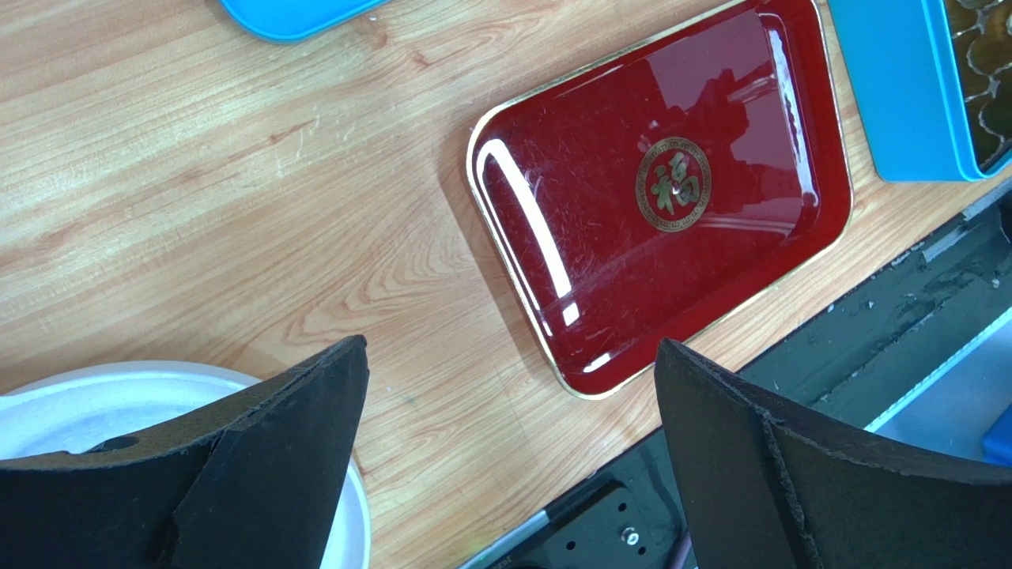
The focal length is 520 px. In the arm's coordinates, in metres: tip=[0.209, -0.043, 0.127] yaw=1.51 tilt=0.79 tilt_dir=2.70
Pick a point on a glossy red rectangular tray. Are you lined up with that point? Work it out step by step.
Glossy red rectangular tray: pixel (666, 190)
Going straight down, the gripper lands at: (427, 290)
Gap right in the image: about 0.142 m
Gap up in the image: about 0.054 m
Image right, in the arm's axes = (cos(yaw), sin(yaw)) = (cos(1.51), sin(1.51)) = (0.061, 0.998)
Image up, in the arm's axes = (-sin(yaw), cos(yaw)) = (-0.998, 0.061)
Move = gap right * image right + gap up * image up = 0.142 * (0.061, 0.998) + 0.054 * (-0.998, 0.061) = (-0.045, 0.145) m
Goal = tip + move = (0.209, -0.043) + (-0.045, 0.145) = (0.164, 0.102) m
Length of the move = sqrt((-0.045)^2 + 0.145^2) = 0.152 m
Lined up (within 0.02 m)? 0.152 >= 0.02, so no
